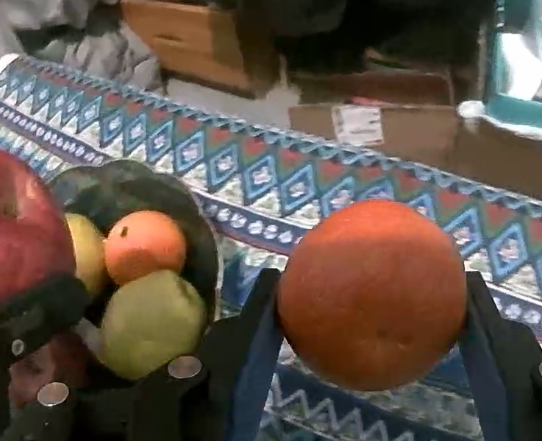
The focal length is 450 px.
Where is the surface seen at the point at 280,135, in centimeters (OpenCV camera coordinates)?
(0.7, -7.2, 38.1)

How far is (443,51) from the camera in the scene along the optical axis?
746 mm

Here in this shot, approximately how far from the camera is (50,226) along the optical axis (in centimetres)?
16.0

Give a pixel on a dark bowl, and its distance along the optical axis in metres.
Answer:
[200, 224], 0.316 metres

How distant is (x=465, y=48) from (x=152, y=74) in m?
0.668

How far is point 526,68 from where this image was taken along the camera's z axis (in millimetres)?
453

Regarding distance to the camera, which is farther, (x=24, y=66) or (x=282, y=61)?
(x=282, y=61)

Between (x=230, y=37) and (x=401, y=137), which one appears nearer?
(x=401, y=137)

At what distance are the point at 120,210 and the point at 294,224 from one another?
164 millimetres

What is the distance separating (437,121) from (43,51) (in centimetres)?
75.9

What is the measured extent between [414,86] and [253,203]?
1.555 feet

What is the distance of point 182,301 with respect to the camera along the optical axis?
275 mm

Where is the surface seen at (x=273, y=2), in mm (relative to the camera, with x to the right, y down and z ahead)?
(-5, -273, 531)

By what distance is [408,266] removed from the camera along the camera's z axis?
3.59 inches

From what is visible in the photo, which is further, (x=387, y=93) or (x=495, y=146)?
(x=387, y=93)

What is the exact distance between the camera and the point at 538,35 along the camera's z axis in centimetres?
42.6

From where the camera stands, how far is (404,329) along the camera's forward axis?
9.1 centimetres

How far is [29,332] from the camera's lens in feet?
0.428
